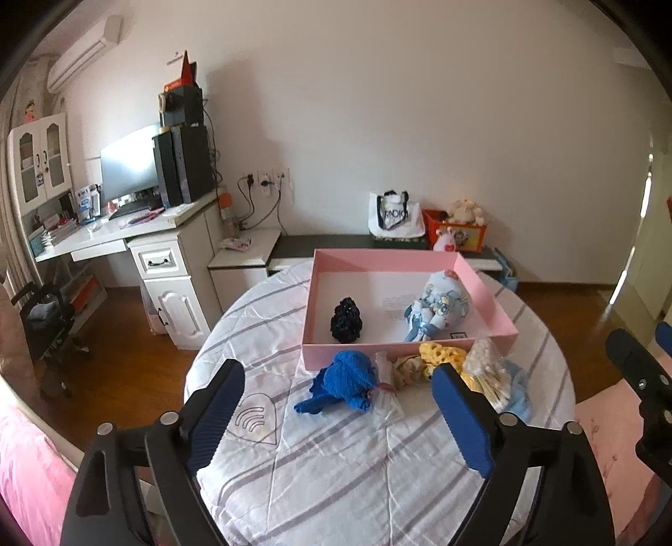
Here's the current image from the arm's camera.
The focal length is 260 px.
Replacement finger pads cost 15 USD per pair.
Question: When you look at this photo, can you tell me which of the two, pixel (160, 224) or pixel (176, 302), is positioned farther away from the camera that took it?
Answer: pixel (176, 302)

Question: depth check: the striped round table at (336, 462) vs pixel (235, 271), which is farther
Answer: pixel (235, 271)

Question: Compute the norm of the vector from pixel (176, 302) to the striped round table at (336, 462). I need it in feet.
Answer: ~4 ft

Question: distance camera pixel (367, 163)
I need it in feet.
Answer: ~5 ft

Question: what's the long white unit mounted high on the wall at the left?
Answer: It's an air conditioner.

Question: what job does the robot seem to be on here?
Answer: Sorting bundled cloth items into a box

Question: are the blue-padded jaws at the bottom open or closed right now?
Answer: The gripper is open.

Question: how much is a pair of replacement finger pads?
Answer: 15 USD

